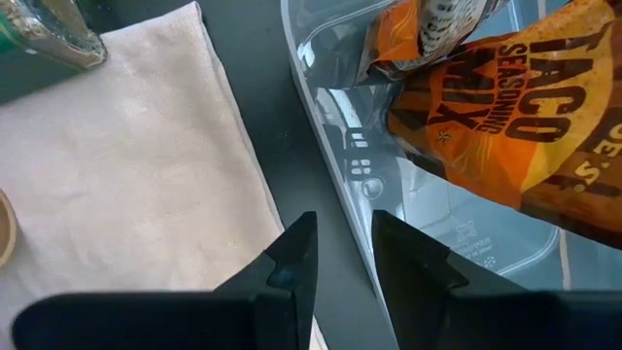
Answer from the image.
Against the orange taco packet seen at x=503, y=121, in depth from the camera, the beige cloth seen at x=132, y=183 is farther.
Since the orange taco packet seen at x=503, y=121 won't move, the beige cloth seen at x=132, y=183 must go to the right in the image to meet it.
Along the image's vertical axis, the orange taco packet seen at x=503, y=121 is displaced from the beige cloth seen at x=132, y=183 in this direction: up.
